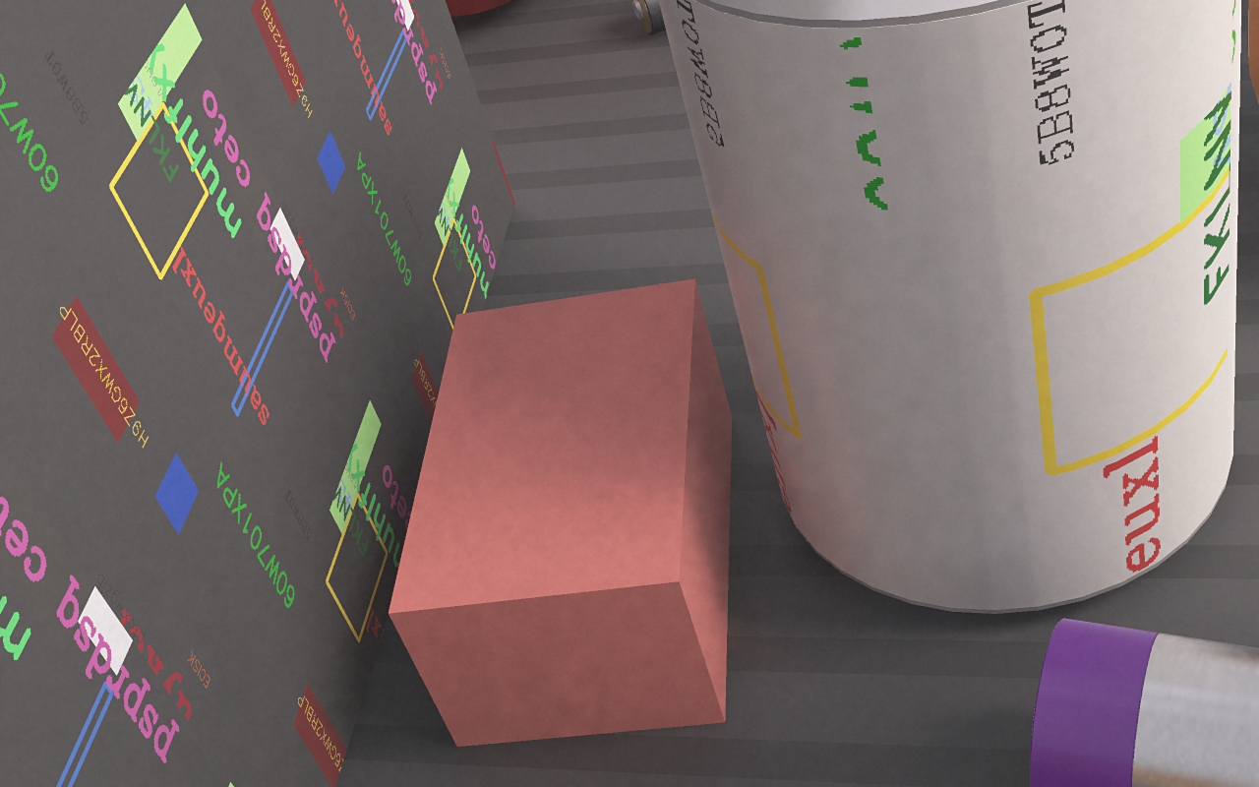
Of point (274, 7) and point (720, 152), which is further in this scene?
point (274, 7)

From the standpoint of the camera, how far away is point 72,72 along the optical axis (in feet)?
0.638

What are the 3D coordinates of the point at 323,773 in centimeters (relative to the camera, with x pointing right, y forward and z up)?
(-4.7, 24.3, -5.9)

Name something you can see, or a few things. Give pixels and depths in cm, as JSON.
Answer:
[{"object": "block", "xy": [573, 521], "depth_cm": 23.2}]

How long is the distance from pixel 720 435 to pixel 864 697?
0.056 meters

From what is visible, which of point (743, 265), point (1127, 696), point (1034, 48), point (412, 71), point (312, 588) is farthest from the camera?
point (412, 71)

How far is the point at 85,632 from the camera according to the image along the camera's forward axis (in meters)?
0.187

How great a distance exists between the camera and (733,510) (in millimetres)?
272

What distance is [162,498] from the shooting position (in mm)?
206

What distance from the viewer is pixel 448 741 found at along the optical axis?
25.0 centimetres

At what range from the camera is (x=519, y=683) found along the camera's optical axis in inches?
9.30

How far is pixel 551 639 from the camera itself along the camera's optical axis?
0.751ft

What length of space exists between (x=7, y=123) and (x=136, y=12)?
3.5cm

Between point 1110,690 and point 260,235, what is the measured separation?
0.451 ft

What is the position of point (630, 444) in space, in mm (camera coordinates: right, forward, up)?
(0, 242, -8)

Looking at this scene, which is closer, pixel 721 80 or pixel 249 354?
pixel 721 80

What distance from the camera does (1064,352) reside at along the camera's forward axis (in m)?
0.204

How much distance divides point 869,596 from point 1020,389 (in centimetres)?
5.6
